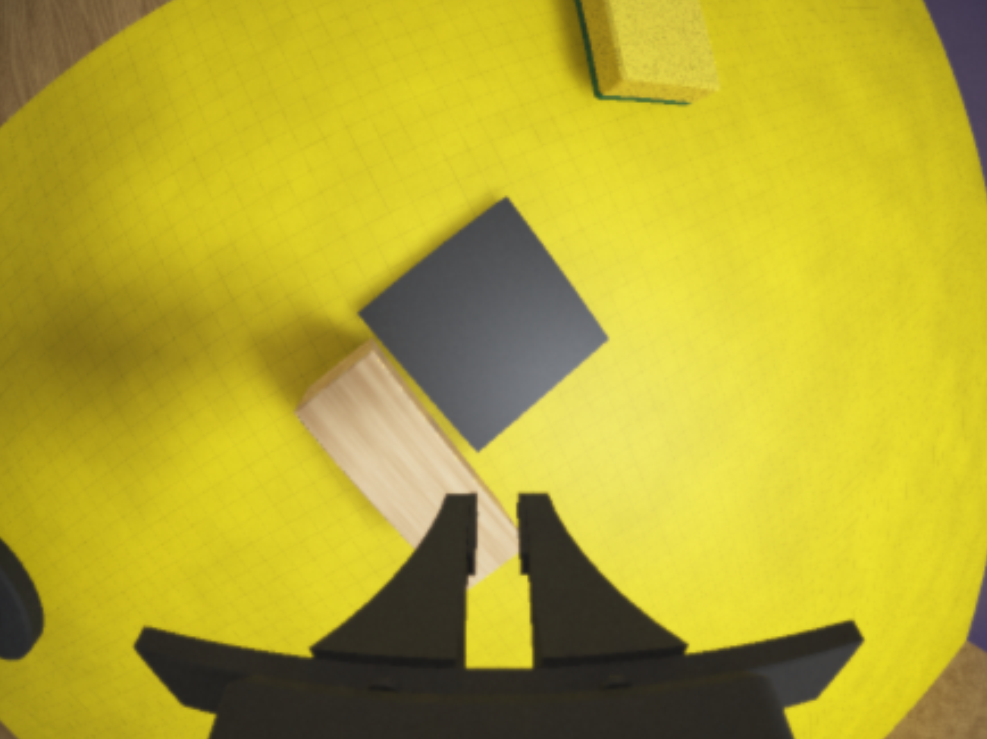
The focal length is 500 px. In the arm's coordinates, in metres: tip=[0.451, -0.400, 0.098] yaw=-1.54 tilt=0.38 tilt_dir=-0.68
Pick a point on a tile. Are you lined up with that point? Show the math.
Tile: at (485, 324)
Going straight down, the gripper lands at: (435, 404)
Gap right in the image ~ 0.022 m
Gap up in the image ~ 0.036 m
Image right, in the arm's axes = (cos(yaw), sin(yaw)) = (cos(-1.54), sin(-1.54)) = (0.031, -1.000)
Image up, in the arm's axes = (-sin(yaw), cos(yaw)) = (1.000, 0.031)
Move = gap right * image right + gap up * image up = 0.022 * (0.031, -1.000) + 0.036 * (1.000, 0.031) = (0.037, -0.021) m
Target = tip + move = (0.451, -0.400) + (0.037, -0.021) = (0.488, -0.421) m
Length of the move = sqrt(0.037**2 + (-0.021)**2) = 0.043 m
Lined up (within 0.02 m)? 0.043 >= 0.02, so no
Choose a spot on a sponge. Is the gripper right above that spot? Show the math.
Sponge: at (640, 21)
Going straight down, the gripper lands at: (435, 404)
Gap right in the image ~ 0.091 m
Gap up in the image ~ 0.184 m
Image right, in the arm's axes = (cos(yaw), sin(yaw)) = (cos(-1.54), sin(-1.54)) = (0.031, -1.000)
Image up, in the arm's axes = (-sin(yaw), cos(yaw)) = (1.000, 0.031)
Move = gap right * image right + gap up * image up = 0.091 * (0.031, -1.000) + 0.184 * (1.000, 0.031) = (0.187, -0.085) m
Target = tip + move = (0.451, -0.400) + (0.187, -0.085) = (0.638, -0.485) m
Length of the move = sqrt(0.187**2 + (-0.085)**2) = 0.205 m
Lined up (within 0.02 m)? 0.205 >= 0.02, so no
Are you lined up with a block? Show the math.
Block: at (399, 453)
Going straight down, the gripper lands at: (435, 404)
Gap right in the image ~ -0.020 m
Gap up in the image ~ -0.006 m
Image right, in the arm's axes = (cos(yaw), sin(yaw)) = (cos(-1.54), sin(-1.54)) = (0.031, -1.000)
Image up, in the arm's axes = (-sin(yaw), cos(yaw)) = (1.000, 0.031)
Move = gap right * image right + gap up * image up = -0.020 * (0.031, -1.000) + (-0.006) * (1.000, 0.031) = (-0.007, 0.020) m
Target = tip + move = (0.451, -0.400) + (-0.007, 0.020) = (0.444, -0.380) m
Length of the move = sqrt((-0.007)**2 + 0.020**2) = 0.021 m
Lined up (within 0.02 m)? 0.021 >= 0.02, so no
